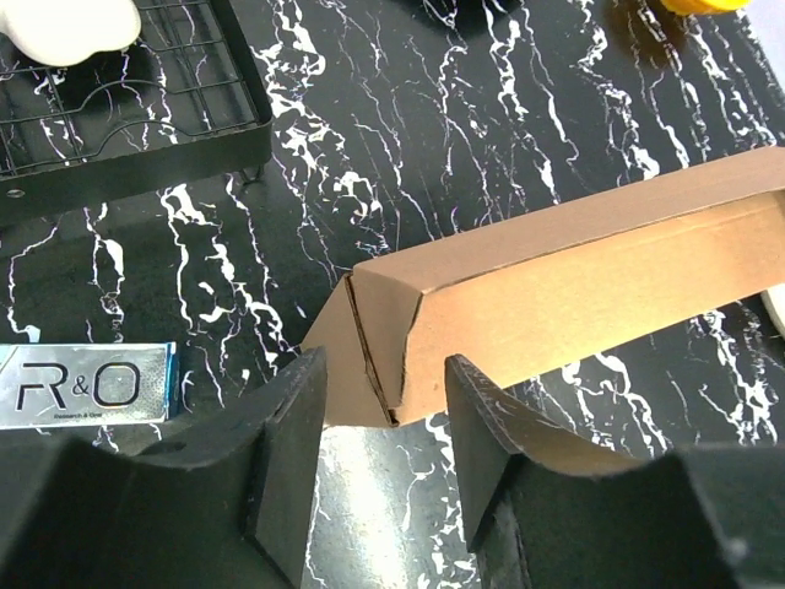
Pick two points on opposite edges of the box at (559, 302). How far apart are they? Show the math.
True size ≈ 6.7 cm
Endpoints: (533, 212), (576, 358)
Apparent size = √((576 - 533)² + (358 - 212)²) = 152 px
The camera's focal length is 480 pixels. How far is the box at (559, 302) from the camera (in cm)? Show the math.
Depth = focal length × true size / apparent size = 480 × 6.7 / 152 = 21.2 cm
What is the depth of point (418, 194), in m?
0.406
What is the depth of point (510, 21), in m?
0.483
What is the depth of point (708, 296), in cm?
23.3
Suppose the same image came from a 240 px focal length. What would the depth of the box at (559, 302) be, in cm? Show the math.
Depth = focal length × true size / apparent size = 240 × 6.7 / 152 = 10.6 cm
